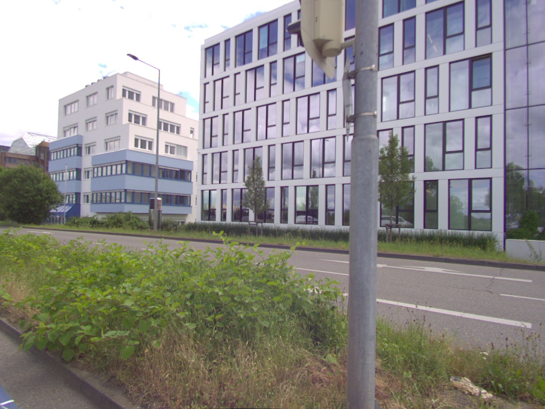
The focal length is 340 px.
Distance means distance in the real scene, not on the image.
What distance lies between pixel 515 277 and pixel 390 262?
9.40 ft

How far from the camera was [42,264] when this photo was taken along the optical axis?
6762 millimetres

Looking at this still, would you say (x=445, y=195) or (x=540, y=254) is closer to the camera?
(x=540, y=254)

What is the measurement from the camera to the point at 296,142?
27.6 meters

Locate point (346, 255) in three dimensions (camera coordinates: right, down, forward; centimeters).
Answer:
(248, 168, 1168)

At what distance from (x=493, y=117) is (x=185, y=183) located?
3977 cm

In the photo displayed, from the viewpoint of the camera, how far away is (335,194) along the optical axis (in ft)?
83.0

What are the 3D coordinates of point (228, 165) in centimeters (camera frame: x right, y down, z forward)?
(-409, -353, 3146)

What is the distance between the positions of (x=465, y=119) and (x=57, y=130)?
60.5m

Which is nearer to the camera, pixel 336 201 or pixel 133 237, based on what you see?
pixel 133 237

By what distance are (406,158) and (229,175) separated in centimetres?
1708

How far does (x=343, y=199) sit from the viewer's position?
25206 millimetres

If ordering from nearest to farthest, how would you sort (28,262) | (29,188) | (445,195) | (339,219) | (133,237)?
(28,262) → (133,237) → (445,195) → (339,219) → (29,188)

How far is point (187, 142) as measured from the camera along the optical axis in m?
52.1

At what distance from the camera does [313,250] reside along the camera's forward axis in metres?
12.5

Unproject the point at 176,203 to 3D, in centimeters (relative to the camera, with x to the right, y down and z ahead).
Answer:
(-1535, -20, 5366)

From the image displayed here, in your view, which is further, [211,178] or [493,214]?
[211,178]

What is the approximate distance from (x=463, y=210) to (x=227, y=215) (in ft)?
61.2

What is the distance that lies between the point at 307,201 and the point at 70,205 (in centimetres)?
4188

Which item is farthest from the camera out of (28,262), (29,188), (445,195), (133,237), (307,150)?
(29,188)

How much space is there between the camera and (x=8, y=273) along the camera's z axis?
20.3 feet

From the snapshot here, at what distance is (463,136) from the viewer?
68.9 ft

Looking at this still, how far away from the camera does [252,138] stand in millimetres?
29961
